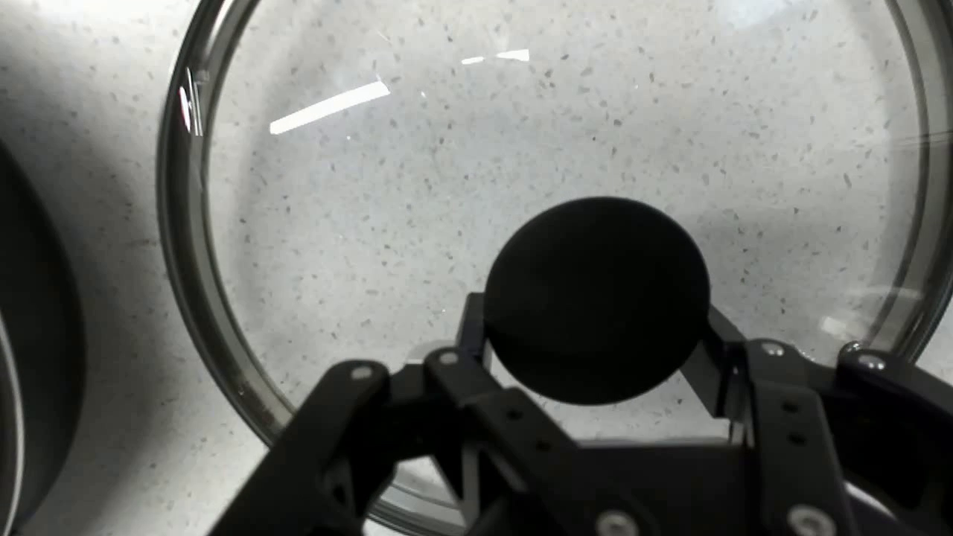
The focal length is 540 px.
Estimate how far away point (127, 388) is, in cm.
23.8
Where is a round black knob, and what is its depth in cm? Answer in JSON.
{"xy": [597, 296], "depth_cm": 14.3}
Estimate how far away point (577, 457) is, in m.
0.082
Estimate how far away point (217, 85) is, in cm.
20.1
